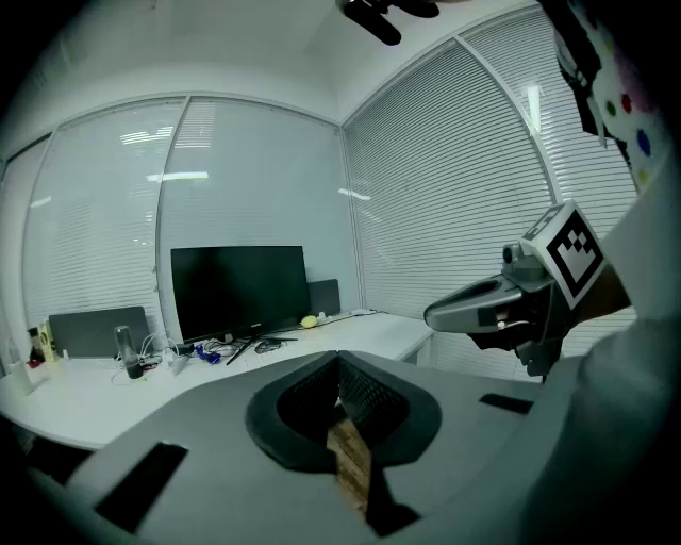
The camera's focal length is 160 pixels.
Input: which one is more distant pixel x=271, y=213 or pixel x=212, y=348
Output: pixel x=271, y=213
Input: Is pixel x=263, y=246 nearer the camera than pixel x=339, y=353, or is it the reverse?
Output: pixel x=339, y=353
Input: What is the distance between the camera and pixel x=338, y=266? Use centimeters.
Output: about 111.6 cm
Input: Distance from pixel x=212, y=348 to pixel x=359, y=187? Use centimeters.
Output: about 131.9 cm
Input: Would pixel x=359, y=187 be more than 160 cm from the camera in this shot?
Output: no
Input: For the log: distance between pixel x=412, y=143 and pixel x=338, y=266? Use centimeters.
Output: about 89.1 cm
